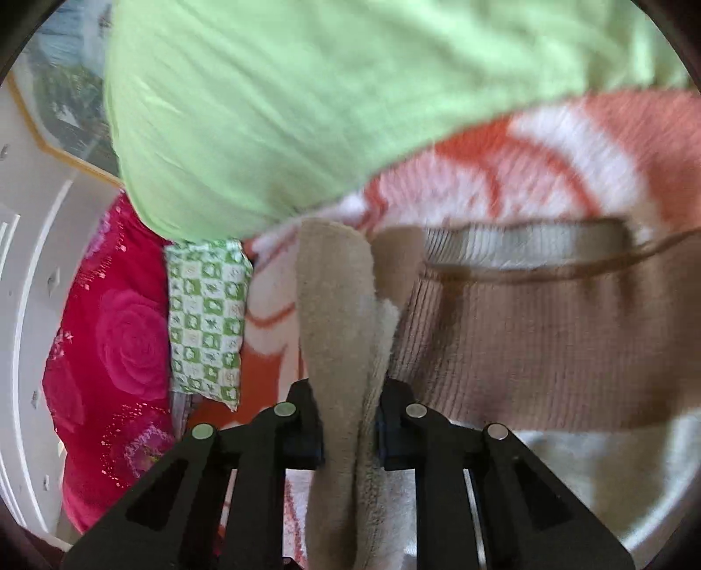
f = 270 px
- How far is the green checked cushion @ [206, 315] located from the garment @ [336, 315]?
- 46.7 cm
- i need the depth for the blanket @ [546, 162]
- 11.6 cm
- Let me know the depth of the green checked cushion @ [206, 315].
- 47.7 cm
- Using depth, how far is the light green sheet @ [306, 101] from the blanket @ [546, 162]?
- 16.1 cm
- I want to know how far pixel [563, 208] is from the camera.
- 11.2 cm
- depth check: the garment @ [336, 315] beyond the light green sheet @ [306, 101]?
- No
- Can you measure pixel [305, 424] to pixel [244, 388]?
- 43.4 cm
